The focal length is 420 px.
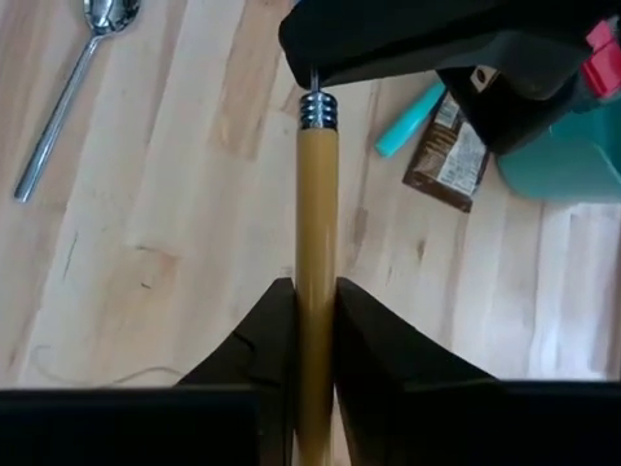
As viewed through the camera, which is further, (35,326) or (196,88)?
(196,88)

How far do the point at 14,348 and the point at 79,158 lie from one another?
145 mm

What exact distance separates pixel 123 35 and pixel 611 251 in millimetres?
547

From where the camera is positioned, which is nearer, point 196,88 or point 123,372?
point 123,372

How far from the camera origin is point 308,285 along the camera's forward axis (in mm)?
91

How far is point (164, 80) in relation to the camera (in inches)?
13.07

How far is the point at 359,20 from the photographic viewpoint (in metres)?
0.094

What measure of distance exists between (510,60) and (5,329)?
1.106 feet

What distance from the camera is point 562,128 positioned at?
479 millimetres

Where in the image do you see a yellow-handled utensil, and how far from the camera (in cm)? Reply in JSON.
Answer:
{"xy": [317, 233], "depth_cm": 9.2}

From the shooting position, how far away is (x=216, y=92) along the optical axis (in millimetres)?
347

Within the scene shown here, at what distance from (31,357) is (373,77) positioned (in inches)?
12.14

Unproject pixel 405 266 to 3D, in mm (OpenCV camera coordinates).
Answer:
(88, 31, 402)

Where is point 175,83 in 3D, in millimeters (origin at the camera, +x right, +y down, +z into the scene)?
(-111, -122, 335)

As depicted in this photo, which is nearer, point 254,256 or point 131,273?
point 131,273

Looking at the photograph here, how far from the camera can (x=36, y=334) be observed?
0.948 ft

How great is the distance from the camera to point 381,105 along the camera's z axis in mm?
403

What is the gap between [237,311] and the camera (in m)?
0.343
